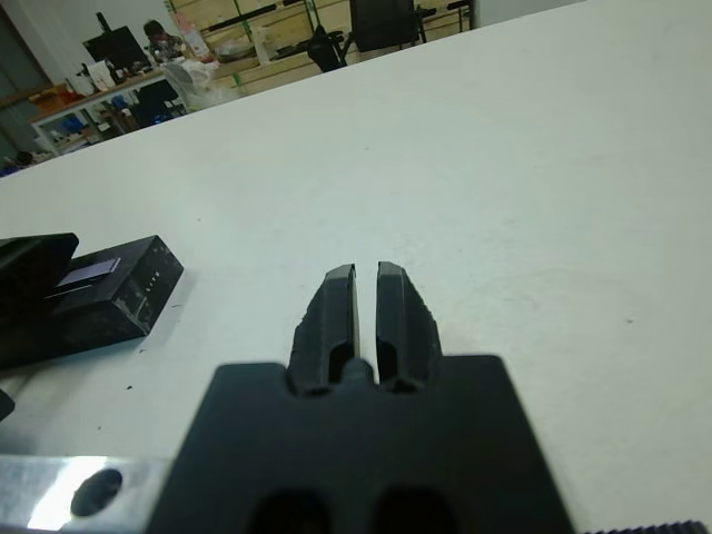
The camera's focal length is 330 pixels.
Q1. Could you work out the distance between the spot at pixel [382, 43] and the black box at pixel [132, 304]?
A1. 2731 millimetres

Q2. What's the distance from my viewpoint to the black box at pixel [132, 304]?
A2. 158 millimetres

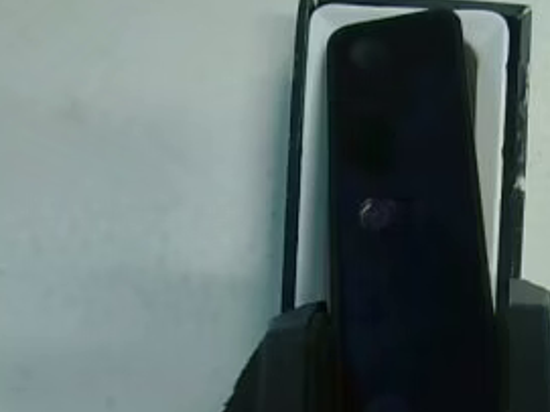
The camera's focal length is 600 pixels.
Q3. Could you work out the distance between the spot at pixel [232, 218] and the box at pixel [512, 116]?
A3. 70 millimetres

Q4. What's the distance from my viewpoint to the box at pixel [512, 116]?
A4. 128 millimetres

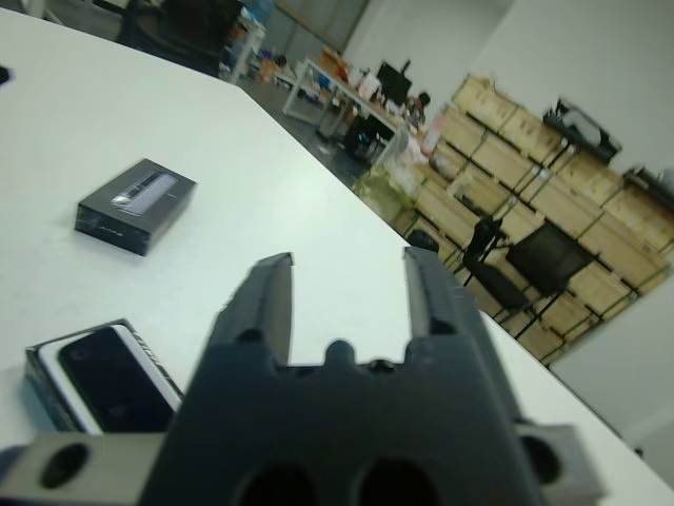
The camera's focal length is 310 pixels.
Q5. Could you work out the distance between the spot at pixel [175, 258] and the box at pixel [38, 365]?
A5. 141 millimetres

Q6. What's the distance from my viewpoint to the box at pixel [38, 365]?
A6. 149 millimetres

